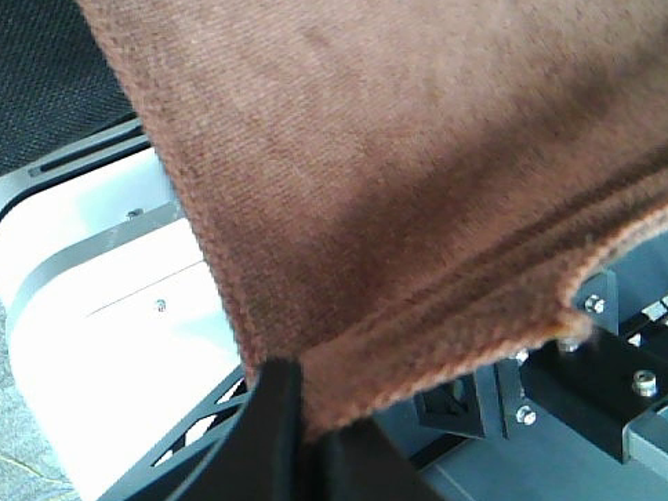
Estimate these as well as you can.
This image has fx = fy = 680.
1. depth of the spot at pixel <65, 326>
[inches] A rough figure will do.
About 18 in.
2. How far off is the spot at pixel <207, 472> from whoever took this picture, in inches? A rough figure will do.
About 3 in.
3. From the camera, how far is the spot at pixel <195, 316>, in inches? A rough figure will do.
About 19 in.
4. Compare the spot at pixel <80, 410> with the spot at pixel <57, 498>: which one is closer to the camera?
The spot at pixel <80, 410>.
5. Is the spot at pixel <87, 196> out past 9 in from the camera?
Yes.
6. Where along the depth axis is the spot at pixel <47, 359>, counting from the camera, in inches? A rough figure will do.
About 18 in.
